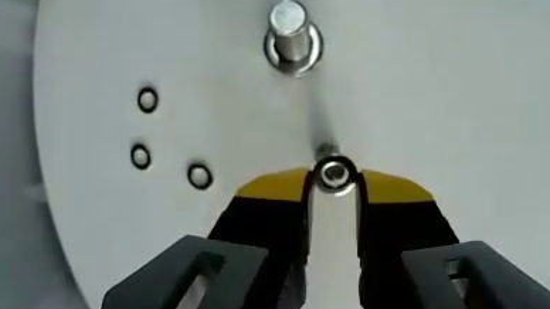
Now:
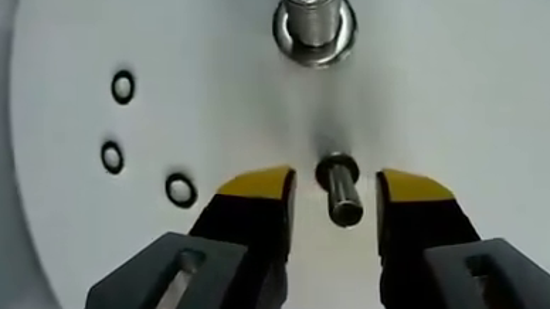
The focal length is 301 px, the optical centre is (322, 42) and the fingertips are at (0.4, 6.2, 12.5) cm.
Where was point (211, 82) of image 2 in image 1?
[219, 91]
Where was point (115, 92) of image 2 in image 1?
[141, 104]
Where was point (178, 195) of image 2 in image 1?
[197, 180]
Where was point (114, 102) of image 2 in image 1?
[140, 112]
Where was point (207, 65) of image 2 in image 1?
[214, 79]
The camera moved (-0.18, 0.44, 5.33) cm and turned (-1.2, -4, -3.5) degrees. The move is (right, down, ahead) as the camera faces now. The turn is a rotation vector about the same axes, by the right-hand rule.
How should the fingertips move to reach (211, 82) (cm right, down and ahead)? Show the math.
Same point in image 1: (219, 91)
Lens distortion: small
Corrected for the turn = (219, 91) rotated by (1.2, 4, 3.5) degrees = (240, 78)
Shift in x = 240 - 211 = 29 px
Pixels from centre = 240 - 322 = -82 px
Depth = (focal length * move right - pixels from centre * move ahead) / shift = (301 * (-0.18) - (-82) * 5.33) / 29 = (-54.18 - (-437.06)) / 29 = 382.88 / 29 = 13.2 cm
Right of the camera: about -5.1 cm
Down from the camera: about 1.9 cm
Offset = (right, down, depth) - fingertips = (-5.1, 1.9, 13.2) - (0.4, 6.2, 12.5) = (-5.5, -4.3, 0.7) cm
Would the fingertips close on that exact spot? no
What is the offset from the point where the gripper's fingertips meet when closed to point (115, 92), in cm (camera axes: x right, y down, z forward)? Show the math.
Same point in image 1: (141, 104)
Lens distortion: too large to triangulate
Estimated depth: about 14.1 cm
Right of the camera: about -11.9 cm
Down from the camera: about 2.9 cm
Offset = (right, down, depth) - fingertips = (-11.9, 2.9, 14.1) - (0.4, 6.2, 12.5) = (-12.3, -3.3, 1.6) cm
Would the fingertips close on that exact spot? no
